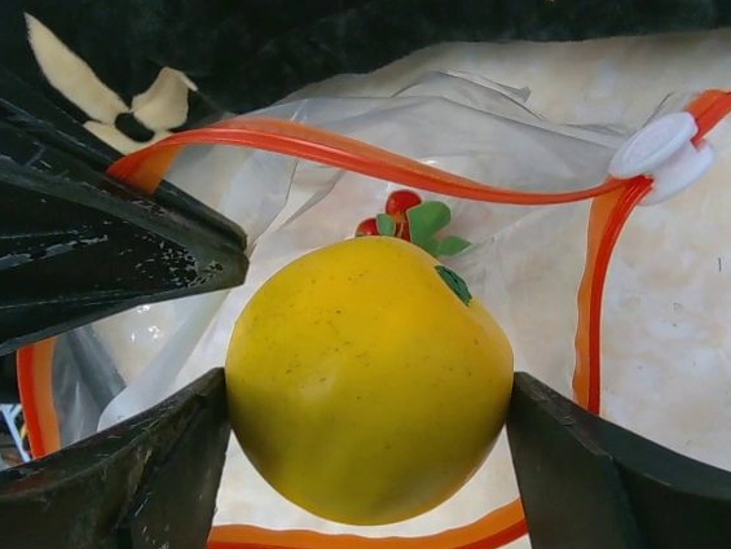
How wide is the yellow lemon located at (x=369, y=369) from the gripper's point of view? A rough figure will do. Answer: 7 centimetres.
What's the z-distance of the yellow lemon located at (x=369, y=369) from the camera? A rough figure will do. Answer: 11 centimetres.
